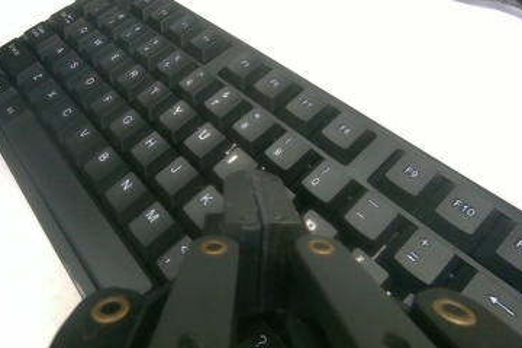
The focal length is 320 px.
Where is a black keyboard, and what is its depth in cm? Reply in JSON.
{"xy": [132, 105], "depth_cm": 15.3}
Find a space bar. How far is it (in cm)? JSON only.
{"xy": [112, 267], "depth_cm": 11.2}
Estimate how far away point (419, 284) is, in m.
0.094
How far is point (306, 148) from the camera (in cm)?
12.1
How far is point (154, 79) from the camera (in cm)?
15.5
